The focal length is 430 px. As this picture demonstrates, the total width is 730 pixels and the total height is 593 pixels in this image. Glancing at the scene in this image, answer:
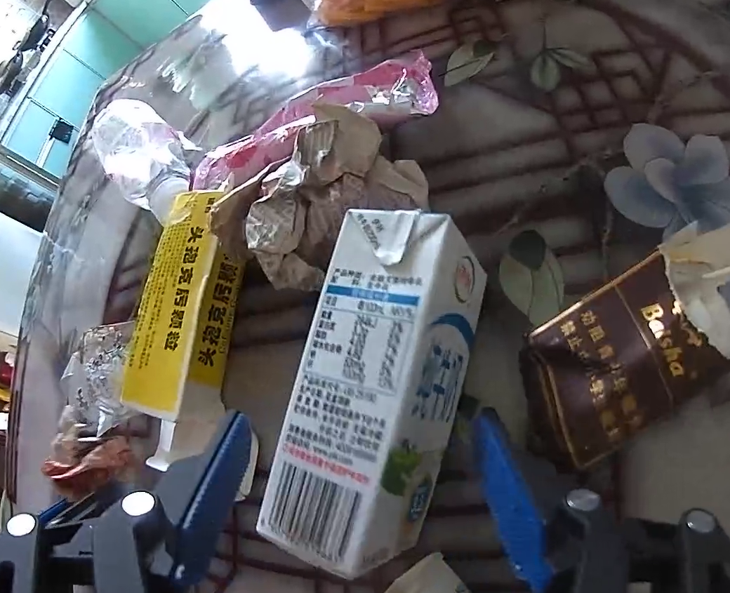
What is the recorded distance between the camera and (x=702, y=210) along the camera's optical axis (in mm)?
134

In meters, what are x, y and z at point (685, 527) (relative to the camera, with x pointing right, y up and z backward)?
(0.065, -0.046, -0.060)

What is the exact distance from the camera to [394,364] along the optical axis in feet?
0.389

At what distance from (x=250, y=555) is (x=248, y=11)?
0.472 m

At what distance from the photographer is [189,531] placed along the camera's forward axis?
2.82 inches

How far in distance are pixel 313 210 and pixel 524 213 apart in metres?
0.087

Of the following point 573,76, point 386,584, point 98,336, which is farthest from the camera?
point 98,336

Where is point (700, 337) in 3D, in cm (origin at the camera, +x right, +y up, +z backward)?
(9.9, -1.2, -9.8)

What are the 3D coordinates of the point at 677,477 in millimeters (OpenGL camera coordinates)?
(110, -63, -112)

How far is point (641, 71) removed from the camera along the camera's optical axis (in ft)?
0.538

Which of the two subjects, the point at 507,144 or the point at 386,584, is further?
the point at 507,144

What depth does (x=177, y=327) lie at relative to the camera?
17.5 cm

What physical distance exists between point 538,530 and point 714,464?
9.7 centimetres

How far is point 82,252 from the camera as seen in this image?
0.353m

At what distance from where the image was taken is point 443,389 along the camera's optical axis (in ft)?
0.445

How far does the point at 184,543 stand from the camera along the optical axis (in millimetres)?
69

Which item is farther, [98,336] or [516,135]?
[98,336]

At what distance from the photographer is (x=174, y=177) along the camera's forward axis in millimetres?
257

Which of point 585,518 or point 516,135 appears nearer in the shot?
point 585,518

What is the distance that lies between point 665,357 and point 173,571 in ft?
0.436

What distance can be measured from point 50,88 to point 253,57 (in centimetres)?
217.9

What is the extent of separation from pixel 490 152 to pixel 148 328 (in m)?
0.178

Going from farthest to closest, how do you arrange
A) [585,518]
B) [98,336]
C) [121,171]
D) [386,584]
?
[121,171]
[98,336]
[386,584]
[585,518]
